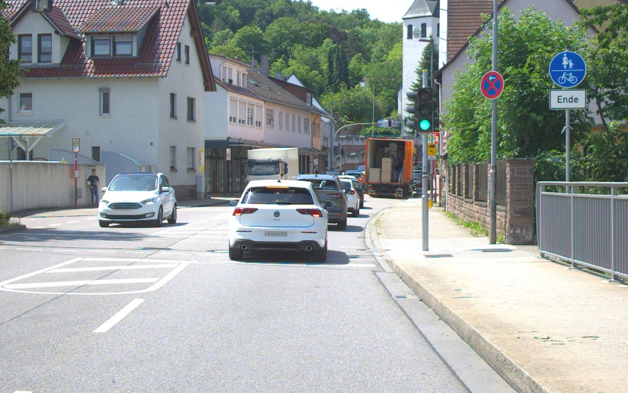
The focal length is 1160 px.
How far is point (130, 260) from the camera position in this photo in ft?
65.5

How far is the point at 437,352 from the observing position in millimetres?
10309

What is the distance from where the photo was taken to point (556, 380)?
26.8 ft

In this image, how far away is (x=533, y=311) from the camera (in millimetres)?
12190

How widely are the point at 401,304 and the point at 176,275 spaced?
14.1 ft

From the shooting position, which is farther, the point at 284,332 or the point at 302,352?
the point at 284,332

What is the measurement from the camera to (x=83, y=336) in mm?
10792

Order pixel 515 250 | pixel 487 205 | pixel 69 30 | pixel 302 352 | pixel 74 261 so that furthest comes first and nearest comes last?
pixel 69 30 > pixel 487 205 > pixel 515 250 > pixel 74 261 > pixel 302 352

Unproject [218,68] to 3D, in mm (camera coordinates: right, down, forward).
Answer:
(-5786, -7710, 69994)

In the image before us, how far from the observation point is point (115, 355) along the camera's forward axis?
32.3ft

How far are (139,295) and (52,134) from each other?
48427 mm

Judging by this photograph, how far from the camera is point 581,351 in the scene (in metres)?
9.43

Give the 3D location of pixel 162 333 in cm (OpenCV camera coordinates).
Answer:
(-148, 133, 1125)

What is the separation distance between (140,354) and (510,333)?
11.0 feet

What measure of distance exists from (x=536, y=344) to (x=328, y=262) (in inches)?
423

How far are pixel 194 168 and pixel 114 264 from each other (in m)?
47.7

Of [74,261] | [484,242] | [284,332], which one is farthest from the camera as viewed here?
[484,242]

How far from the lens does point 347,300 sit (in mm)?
14790

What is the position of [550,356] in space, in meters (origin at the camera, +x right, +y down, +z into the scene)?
(1.88, 1.27, 9.22)

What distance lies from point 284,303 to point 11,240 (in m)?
11.9

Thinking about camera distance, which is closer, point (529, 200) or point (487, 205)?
point (529, 200)

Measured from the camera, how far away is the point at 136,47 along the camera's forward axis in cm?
6301
